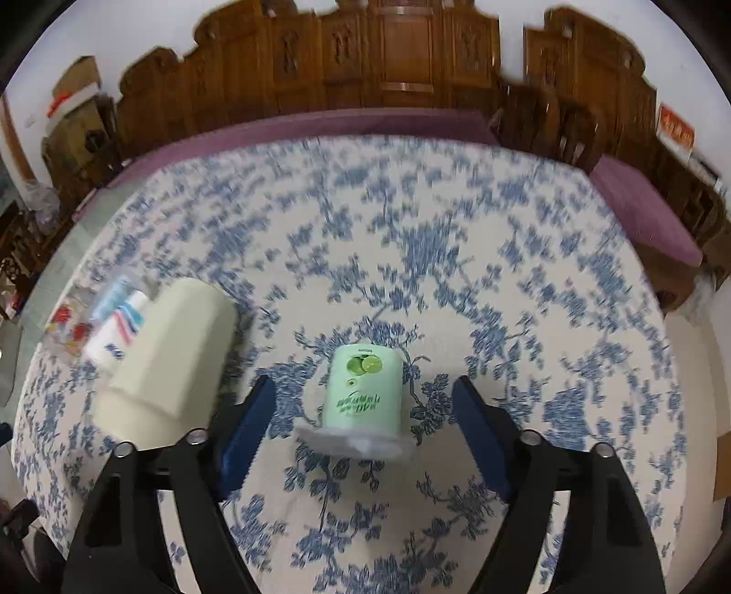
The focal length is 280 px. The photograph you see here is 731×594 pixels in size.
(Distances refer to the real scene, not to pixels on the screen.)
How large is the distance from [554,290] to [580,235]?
0.130m

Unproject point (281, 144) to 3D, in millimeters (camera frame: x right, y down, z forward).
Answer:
(-164, -325, 472)

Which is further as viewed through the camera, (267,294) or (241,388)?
(267,294)

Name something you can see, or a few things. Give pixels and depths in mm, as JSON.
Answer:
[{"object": "green cup", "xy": [366, 393], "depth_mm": 148}, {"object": "cream tumbler", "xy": [169, 361], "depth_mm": 145}]

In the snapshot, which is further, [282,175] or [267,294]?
[282,175]

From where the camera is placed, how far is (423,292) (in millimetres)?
244

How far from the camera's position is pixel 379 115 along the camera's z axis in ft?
2.703

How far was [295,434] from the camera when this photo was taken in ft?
0.604

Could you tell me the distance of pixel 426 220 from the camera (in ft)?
0.985

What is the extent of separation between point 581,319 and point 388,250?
0.210 metres

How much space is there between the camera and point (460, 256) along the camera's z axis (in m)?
0.267

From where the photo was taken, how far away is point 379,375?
15.8 centimetres

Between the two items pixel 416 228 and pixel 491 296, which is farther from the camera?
pixel 416 228

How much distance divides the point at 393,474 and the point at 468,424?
0.097 m

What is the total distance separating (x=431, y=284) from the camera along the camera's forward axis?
0.249 meters

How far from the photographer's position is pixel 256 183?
0.386 metres

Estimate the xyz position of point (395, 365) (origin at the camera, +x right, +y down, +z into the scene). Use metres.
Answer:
(0.019, 0.035, 0.168)

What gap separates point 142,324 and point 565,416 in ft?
1.085
